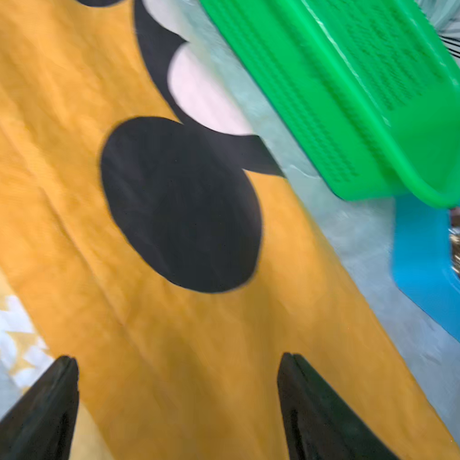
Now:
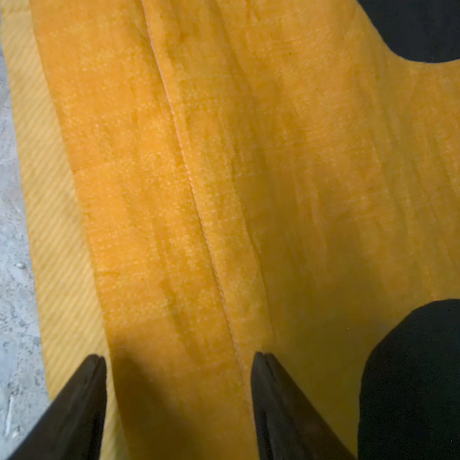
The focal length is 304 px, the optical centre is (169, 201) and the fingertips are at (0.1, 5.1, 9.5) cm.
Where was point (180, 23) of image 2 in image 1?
out of view
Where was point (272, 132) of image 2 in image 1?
[18, 51]
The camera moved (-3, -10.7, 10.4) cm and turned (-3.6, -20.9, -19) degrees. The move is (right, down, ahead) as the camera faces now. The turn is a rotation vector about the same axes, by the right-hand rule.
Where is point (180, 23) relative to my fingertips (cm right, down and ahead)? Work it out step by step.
In image 1: out of view, so can't triangulate
Depth ≈ 11.6 cm
Right of the camera ≈ 0.4 cm
Down from the camera ≈ -6.4 cm
Offset = (right, down, depth) − fingertips = (0.4, -6.4, 11.6) − (0.1, 5.1, 9.5) = (0.3, -11.5, 2.1) cm
Between the fingers? no
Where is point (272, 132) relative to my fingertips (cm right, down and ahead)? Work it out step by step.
In image 1: (18, 51)
Lens distortion: small, but non-square pixels can throw off triangulation
Depth ≈ 12.2 cm
Right of the camera ≈ 4.1 cm
Down from the camera ≈ -2.6 cm
Offset = (right, down, depth) − fingertips = (4.1, -2.6, 12.2) − (0.1, 5.1, 9.5) = (4.0, -7.7, 2.7) cm
Between the fingers? no
